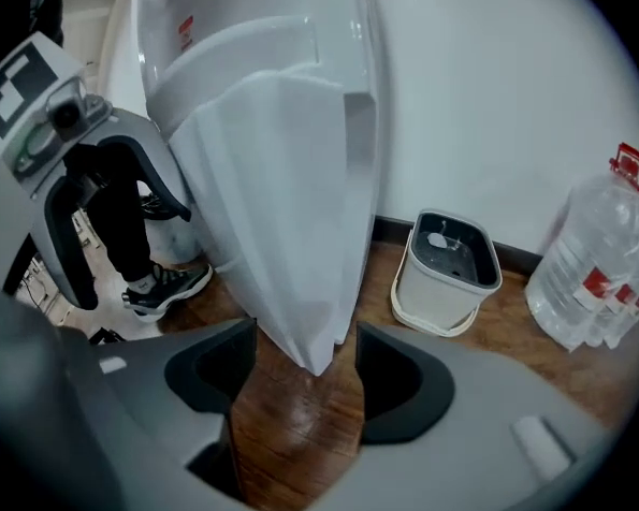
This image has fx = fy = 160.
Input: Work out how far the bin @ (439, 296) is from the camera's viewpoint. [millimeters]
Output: 231 millimeters
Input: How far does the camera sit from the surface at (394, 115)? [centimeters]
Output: 31.0 centimeters
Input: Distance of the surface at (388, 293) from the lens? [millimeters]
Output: 396 millimeters
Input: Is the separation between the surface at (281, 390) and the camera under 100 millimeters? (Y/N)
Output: N
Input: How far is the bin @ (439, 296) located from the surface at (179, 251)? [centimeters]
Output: 73.6 centimeters
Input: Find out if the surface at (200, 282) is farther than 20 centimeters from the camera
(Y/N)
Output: Y
